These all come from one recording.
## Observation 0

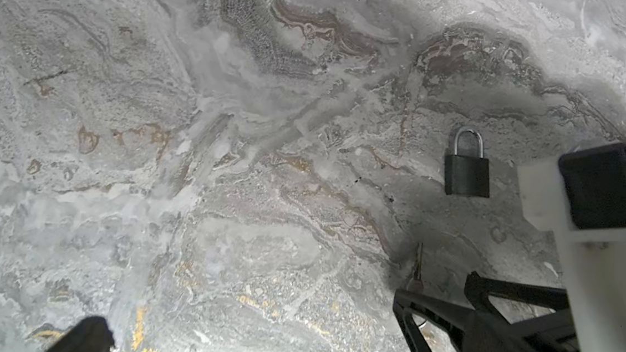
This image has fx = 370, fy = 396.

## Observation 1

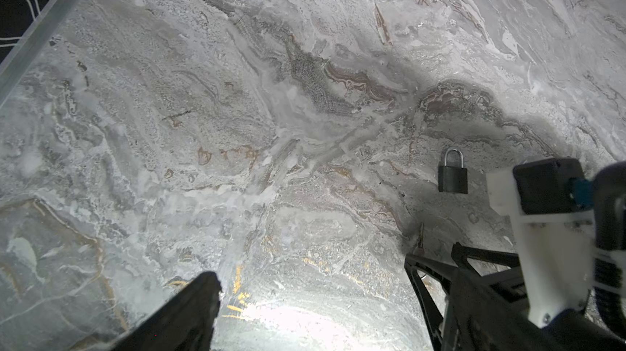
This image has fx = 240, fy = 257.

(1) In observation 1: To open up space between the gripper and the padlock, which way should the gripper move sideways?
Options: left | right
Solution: left
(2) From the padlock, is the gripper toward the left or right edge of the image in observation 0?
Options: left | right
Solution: left
